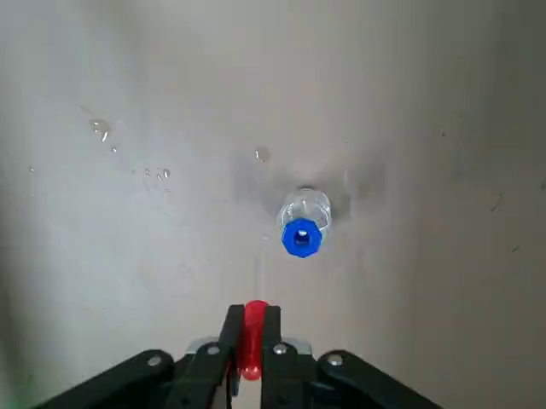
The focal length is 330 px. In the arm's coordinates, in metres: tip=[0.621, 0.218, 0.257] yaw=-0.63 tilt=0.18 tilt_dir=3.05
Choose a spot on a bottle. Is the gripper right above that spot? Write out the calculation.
Bottle: at (300, 225)
Where the gripper would land: (290, 233)
Gap right in the picture ≈ 0.009 m
Gap up in the picture ≈ 0.008 m
Picture right, in the arm's axes = (cos(yaw), sin(yaw)) = (cos(-0.63), sin(-0.63)) = (0.808, -0.589)
Picture up, in the arm's axes = (-sin(yaw), cos(yaw)) = (0.589, 0.808)
Move = gap right × picture right + gap up × picture up = 0.009 × (0.808, -0.589) + 0.008 × (0.589, 0.808) = (0.012, 0.001) m
New position = tip + move = (0.621, 0.218) + (0.012, 0.001) = (0.633, 0.219) m
Distance to move = √(0.012² + 0.001²) = 0.012 m
Lined up (within 0.02 m)? 0.012 < 0.02, so yes
